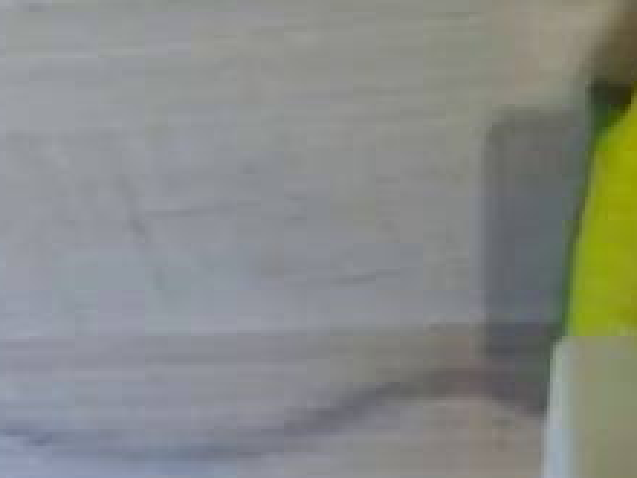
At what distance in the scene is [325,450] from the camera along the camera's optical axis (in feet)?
0.76

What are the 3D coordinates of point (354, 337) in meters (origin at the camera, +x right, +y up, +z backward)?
(0.008, -0.020, -0.216)

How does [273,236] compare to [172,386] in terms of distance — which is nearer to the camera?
[273,236]

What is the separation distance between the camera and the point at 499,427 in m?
0.22

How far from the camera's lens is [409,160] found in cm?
19.4

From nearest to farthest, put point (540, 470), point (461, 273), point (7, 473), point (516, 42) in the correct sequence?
point (516, 42) → point (461, 273) → point (540, 470) → point (7, 473)

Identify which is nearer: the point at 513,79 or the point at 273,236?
the point at 513,79

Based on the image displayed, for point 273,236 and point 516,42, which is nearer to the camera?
point 516,42

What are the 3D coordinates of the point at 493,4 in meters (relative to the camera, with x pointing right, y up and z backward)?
(0.030, 0.040, -0.177)

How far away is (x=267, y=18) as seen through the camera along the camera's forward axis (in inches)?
7.28

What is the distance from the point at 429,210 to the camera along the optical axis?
198 millimetres

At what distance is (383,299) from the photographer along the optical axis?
0.689 ft

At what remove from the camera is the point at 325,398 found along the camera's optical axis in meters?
0.22

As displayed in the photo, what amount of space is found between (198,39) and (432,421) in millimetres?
92

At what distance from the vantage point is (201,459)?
0.780ft

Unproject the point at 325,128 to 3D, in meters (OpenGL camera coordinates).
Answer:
(0.002, 0.020, -0.193)

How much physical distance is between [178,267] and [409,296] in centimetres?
4.5

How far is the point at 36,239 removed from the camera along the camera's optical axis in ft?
0.71

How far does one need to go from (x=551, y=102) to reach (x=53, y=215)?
0.10 metres

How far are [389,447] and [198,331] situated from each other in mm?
48

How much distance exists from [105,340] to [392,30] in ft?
0.29

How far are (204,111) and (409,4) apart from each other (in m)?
0.04

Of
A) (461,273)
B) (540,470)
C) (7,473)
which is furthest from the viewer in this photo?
(7,473)
